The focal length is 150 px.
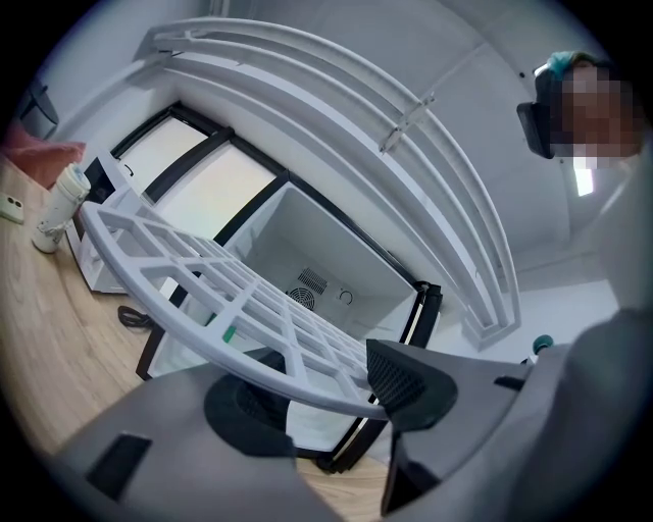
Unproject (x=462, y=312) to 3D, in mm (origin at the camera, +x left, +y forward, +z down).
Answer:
(-1308, 1179, 499)

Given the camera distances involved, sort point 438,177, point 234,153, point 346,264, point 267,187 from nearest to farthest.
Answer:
point 267,187 < point 346,264 < point 438,177 < point 234,153

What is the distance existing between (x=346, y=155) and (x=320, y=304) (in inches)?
38.53

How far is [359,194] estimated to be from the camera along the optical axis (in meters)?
0.909

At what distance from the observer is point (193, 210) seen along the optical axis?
771 mm

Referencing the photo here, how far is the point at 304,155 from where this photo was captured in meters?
0.850

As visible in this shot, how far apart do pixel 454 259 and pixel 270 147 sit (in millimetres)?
1722

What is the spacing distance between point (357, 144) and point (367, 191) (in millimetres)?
320

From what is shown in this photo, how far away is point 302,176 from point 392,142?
64.2 cm

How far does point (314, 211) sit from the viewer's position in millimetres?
286

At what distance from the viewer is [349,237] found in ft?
0.979

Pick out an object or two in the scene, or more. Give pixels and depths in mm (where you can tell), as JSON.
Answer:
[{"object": "shelf", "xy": [203, 285]}, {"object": "open fridge", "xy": [337, 254], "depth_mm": 374}]

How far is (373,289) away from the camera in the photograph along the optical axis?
42.0cm

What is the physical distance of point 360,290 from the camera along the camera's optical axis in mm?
477

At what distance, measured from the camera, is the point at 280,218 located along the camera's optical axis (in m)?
0.338

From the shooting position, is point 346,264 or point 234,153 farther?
point 234,153

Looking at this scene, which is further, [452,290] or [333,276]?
[452,290]

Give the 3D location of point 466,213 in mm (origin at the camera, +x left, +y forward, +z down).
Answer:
(-925, 800, -324)
